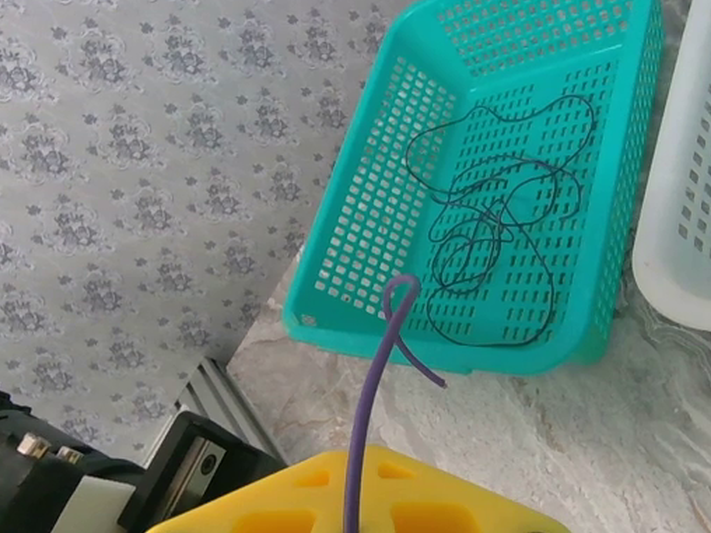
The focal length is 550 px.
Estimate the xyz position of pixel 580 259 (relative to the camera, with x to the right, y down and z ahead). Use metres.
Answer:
(0.117, -0.004, 0.285)

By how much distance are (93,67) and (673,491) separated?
622mm

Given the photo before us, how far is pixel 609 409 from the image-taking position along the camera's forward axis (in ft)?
1.135

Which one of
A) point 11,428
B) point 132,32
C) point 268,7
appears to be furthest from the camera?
point 268,7

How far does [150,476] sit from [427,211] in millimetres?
421

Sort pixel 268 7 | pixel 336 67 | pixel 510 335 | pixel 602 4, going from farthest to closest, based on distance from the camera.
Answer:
pixel 336 67 > pixel 268 7 > pixel 602 4 > pixel 510 335

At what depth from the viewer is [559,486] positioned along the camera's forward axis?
1.137 ft

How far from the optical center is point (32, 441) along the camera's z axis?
18.6 cm

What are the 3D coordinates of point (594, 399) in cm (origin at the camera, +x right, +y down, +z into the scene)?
(15.5, 8.6, 35.6)

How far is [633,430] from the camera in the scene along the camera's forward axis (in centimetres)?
33.1

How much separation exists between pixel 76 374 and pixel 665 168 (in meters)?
0.652

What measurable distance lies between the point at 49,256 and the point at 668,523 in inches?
24.22

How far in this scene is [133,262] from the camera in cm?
65.2

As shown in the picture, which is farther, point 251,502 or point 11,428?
point 11,428

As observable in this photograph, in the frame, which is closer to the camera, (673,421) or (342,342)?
(673,421)

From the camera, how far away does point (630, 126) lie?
1.001 ft

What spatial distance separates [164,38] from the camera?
594mm

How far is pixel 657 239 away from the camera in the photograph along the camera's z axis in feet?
0.859

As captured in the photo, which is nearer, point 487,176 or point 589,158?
point 589,158

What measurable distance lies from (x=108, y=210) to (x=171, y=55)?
0.189 metres

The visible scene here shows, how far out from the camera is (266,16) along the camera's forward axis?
643 mm

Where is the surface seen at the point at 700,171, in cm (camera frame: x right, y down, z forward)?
(17.7, -4.9, 28.1)

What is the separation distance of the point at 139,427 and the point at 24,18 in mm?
500
